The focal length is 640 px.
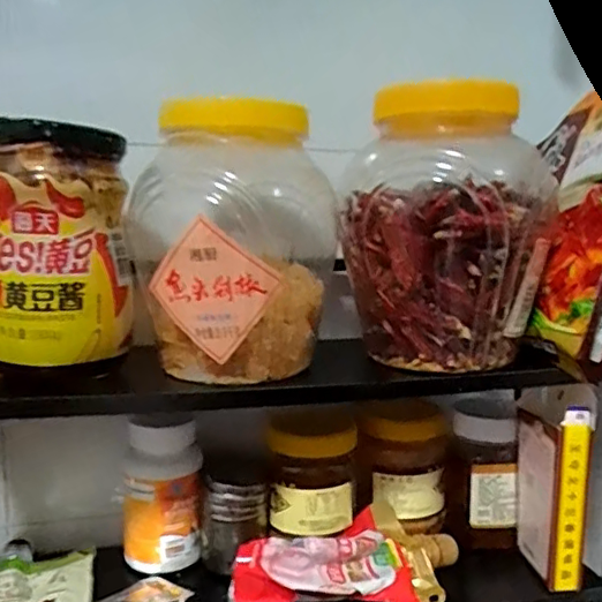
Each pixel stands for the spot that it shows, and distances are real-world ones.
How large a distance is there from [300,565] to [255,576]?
0.108ft

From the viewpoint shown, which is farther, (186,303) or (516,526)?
(516,526)

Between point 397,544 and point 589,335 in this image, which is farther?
point 397,544

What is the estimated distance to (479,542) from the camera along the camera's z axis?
0.517 metres

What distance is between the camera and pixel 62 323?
0.383 m

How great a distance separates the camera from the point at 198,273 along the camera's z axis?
380 mm

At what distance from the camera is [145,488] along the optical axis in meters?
0.481

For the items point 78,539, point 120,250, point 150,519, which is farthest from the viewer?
point 78,539

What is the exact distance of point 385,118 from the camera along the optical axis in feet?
1.431

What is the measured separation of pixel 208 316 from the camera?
1.261ft

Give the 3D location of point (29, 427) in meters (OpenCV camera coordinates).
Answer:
(-0.198, 0.092, 0.468)

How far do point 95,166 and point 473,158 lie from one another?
0.253m

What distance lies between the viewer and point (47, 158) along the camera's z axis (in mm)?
378

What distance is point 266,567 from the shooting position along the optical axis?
1.401 ft

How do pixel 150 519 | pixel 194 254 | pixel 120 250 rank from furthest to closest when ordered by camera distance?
pixel 150 519
pixel 120 250
pixel 194 254

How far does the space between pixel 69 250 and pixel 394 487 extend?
30.8 cm

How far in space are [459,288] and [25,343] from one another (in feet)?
0.883

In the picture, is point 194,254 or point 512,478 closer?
point 194,254

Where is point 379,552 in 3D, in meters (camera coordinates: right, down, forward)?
(0.059, 0.188, 0.481)

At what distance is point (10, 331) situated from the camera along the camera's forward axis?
38.5 cm

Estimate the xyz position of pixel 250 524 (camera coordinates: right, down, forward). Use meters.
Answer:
(-0.038, 0.168, 0.482)

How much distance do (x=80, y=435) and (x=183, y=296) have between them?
0.179 meters
